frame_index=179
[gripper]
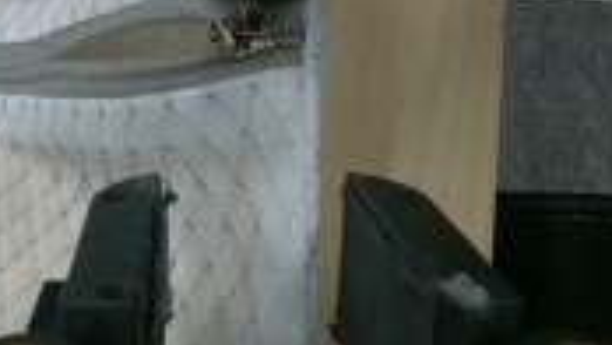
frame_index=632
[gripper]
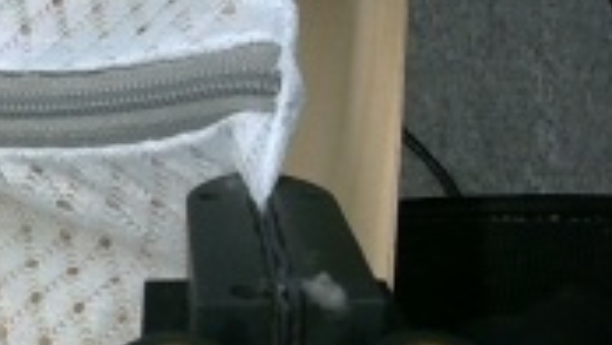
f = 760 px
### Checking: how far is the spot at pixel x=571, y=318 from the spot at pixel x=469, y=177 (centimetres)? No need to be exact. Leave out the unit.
67

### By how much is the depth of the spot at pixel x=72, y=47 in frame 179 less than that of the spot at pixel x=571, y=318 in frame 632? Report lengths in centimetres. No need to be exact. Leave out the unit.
7

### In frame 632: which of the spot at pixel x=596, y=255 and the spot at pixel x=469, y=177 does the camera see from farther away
spot at pixel x=469, y=177

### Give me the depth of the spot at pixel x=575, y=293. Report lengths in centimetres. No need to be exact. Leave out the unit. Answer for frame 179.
26

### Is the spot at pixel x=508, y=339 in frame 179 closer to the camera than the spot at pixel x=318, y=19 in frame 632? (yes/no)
yes

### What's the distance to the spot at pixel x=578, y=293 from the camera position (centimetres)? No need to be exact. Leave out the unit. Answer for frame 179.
26

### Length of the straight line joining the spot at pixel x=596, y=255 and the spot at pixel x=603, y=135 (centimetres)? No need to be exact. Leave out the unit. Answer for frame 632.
68

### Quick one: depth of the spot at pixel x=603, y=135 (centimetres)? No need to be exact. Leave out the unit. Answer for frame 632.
92

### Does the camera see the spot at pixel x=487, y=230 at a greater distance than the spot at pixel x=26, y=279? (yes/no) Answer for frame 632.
yes

